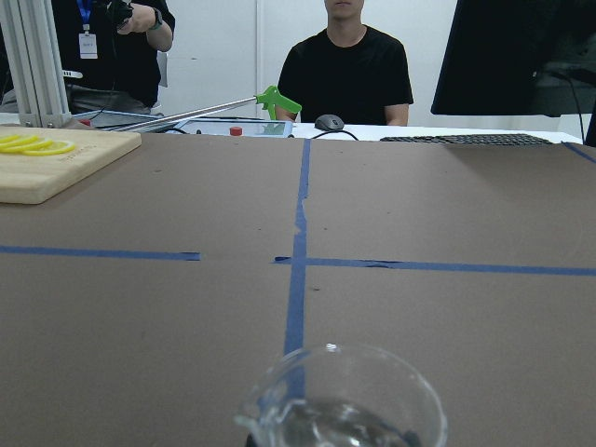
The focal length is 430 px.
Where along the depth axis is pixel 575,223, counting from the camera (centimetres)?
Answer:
Close to 40.0 centimetres.
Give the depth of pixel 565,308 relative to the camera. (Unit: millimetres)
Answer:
Maybe 268 millimetres.
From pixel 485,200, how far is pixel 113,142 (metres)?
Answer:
0.447 metres or so.
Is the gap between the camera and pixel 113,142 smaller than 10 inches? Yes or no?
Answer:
no
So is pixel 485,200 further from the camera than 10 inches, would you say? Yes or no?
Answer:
yes
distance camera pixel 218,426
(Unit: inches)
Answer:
About 7.0 inches from the camera.
